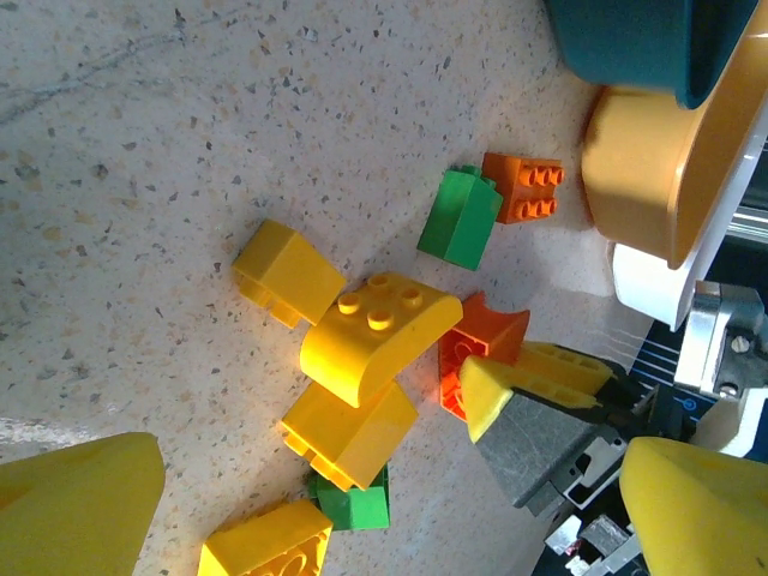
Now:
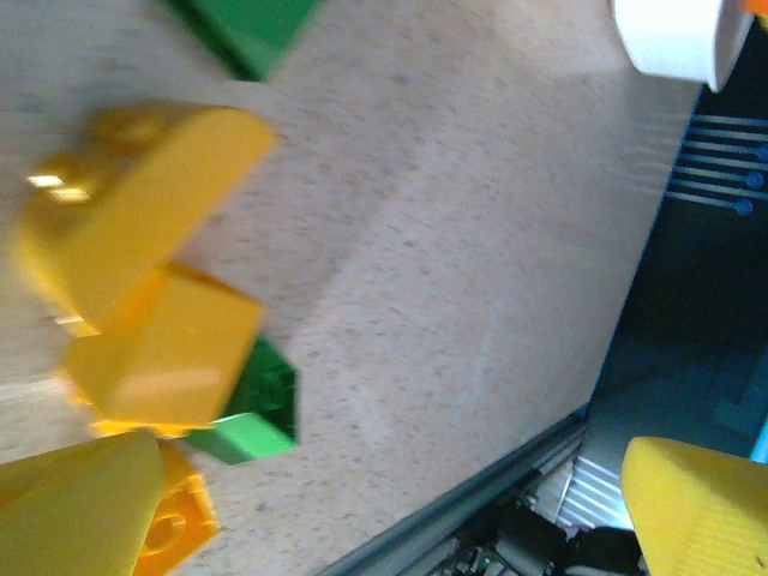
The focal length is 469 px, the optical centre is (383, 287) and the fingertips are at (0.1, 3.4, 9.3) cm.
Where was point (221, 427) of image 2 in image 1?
[356, 495]
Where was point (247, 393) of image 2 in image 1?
[384, 474]
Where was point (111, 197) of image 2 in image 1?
[397, 332]
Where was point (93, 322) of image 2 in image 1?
[362, 399]
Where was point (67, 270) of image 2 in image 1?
[368, 367]
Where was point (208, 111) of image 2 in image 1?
[442, 296]
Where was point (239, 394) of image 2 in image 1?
[379, 477]
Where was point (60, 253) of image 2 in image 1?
[365, 356]
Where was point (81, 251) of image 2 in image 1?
[375, 358]
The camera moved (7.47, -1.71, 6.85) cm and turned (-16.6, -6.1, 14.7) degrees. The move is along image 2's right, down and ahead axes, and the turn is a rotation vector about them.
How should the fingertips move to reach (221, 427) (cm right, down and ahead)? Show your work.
Match in image 1: (356, 495)
Lens distortion: small
Corrected for the turn = (356, 495) rotated by (16.6, 6.1, -14.7) degrees = (439, 343)
Disparity in x = 439 − 221 = 218 px
Pixels from centre = 439 − 383 = 56 px
Depth = (focal length × move right − pixels from centre × move ahead) / disparity = (469 × 7.47 − 56 × 6.85) / 218 = (3503.43 − 383.6) / 218 = 3119.83 / 218 = 14.3 cm
Right of the camera = (x − centre x) × depth / focal length = (221 − 383) × 14.3 / 469 = -4.9 cm
Down from the camera = (y − centre y) × depth / focal length = (427 − 287) × 14.3 / 469 = 4.3 cm
Offset = (right, down, depth) − fingertips = (-4.9, 4.3, 14.3) − (0.1, 3.4, 9.3) = (-5.0, 0.9, 5.0) cm
Would the fingertips close on that exact spot? no
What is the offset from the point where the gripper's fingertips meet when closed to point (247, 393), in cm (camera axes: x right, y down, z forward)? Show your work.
Match in image 1: (384, 474)
Lens distortion: small
Corrected for the turn = (384, 474) rotated by (16.6, 6.1, -14.7) degrees = (460, 319)
Disparity in x = 460 − 247 = 213 px
Pixels from centre = 460 − 383 = 77 px
Depth = (focal length × move right − pixels from centre × move ahead) / disparity = (469 × 7.47 − 77 × 6.85) / 213 = (3503.43 − 527.45) / 213 = 2975.98 / 213 = 14.0 cm
Right of the camera = (x − centre x) × depth / focal length = (247 − 383) × 14.0 / 469 = -4.1 cm
Down from the camera = (y − centre y) × depth / focal length = (393 − 287) × 14.0 / 469 = 3.2 cm
Offset = (right, down, depth) − fingertips = (-4.1, 3.2, 14.0) − (0.1, 3.4, 9.3) = (-4.2, -0.2, 4.7) cm
Would the fingertips close on that exact spot? no
